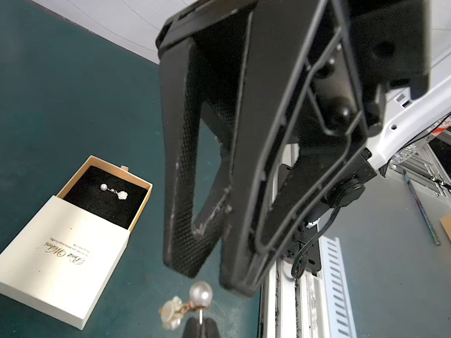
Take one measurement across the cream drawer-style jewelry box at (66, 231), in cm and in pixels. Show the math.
Actual size ≈ 9.2 cm
Edges: (34, 215), (119, 259)
Size in the image = sqrt((119 - 34)^2 + (259 - 215)^2) = 96 px
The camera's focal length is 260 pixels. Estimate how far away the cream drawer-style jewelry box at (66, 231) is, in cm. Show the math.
Depth = focal length * actual size / size in the image = 260 * 9.2 / 96 = 24.9 cm
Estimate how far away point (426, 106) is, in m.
0.298
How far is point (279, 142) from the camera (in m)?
0.083
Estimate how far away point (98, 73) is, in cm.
48.2
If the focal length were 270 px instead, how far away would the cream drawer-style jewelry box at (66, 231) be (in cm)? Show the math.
Depth = focal length * actual size / size in the image = 270 * 9.2 / 96 = 25.9 cm
